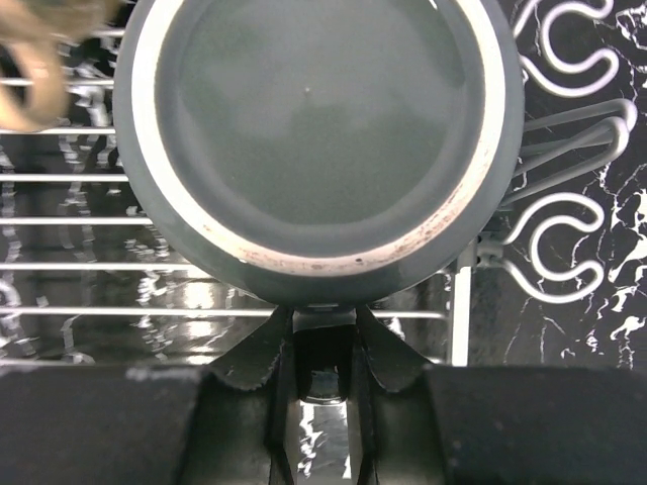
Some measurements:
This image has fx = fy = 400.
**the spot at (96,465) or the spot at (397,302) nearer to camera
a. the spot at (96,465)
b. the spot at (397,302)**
a

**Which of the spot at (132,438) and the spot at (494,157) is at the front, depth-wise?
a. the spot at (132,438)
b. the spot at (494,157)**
a

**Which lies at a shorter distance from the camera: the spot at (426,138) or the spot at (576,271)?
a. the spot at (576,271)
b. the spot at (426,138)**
b

